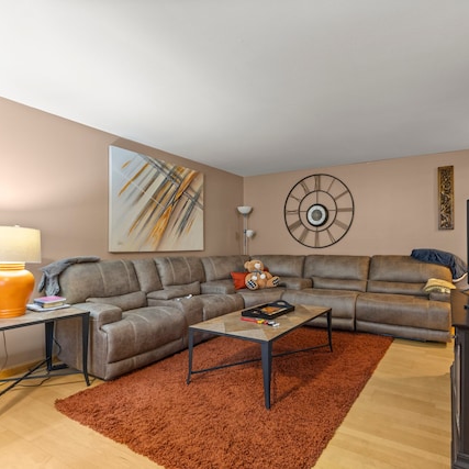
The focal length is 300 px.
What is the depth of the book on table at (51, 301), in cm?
237.5
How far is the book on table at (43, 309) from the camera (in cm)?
229.4
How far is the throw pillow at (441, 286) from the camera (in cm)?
347.3
